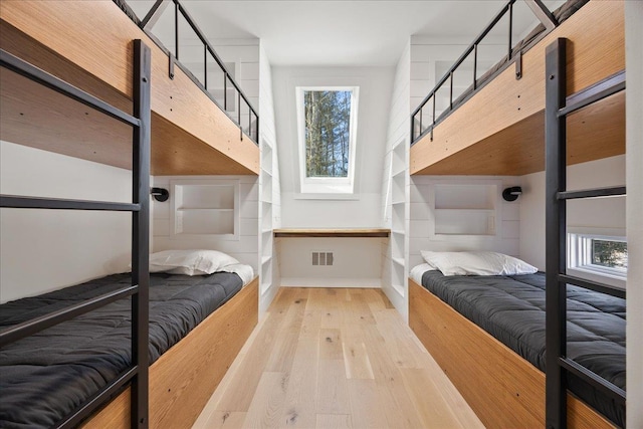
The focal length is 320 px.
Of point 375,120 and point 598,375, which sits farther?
point 375,120

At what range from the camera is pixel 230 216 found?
11.7 feet

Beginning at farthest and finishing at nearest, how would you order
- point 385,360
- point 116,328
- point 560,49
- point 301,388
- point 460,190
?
point 460,190, point 385,360, point 301,388, point 116,328, point 560,49

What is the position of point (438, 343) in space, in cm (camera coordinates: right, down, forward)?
(79, 87, 214)

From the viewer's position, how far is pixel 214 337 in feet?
5.94

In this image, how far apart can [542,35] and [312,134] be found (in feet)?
11.3

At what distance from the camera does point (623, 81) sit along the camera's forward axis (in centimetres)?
78

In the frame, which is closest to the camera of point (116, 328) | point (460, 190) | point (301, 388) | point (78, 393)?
point (78, 393)

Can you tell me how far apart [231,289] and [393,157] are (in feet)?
7.89

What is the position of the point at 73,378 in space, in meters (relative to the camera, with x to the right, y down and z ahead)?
(-0.66, 0.44, 0.85)

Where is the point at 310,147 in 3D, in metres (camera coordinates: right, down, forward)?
(-0.15, -0.96, 4.51)

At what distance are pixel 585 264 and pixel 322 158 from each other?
316cm

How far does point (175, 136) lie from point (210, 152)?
41cm

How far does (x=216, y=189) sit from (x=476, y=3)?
303 cm

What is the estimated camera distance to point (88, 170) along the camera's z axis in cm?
239

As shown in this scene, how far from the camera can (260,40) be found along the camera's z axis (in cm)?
317

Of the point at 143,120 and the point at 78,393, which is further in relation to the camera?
the point at 143,120

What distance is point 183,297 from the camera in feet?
5.74

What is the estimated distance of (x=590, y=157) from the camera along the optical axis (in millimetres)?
2072

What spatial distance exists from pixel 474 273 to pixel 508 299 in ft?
2.52

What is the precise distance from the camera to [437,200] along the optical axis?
3.49 m

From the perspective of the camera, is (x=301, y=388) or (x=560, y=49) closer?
(x=560, y=49)

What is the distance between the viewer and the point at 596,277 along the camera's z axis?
7.63ft
